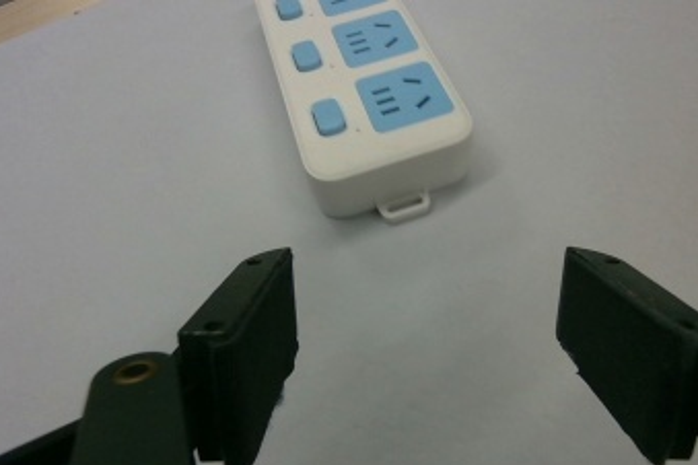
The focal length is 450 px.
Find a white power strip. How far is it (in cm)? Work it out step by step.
Position in the image: (375, 108)
Opposite edges: (290, 122), (446, 75)
Size in pixels = √((446 − 290)² + (122 − 75)²) = 163 px
Actual size ≈ 7.0 cm
Distance from the camera = focal length × actual size ÷ size in pixels = 450 × 7.0 ÷ 163 = 19.3 cm
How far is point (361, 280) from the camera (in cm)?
18.0
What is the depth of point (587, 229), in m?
0.18
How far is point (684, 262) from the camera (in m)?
0.17
